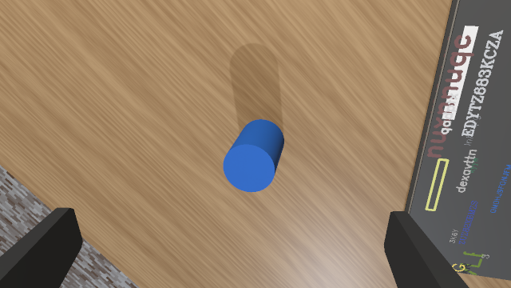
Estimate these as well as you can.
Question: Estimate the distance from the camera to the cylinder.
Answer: 0.171m

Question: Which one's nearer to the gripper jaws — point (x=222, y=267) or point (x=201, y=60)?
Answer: Point (x=201, y=60)

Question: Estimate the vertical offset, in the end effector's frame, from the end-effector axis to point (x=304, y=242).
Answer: 0.084m down

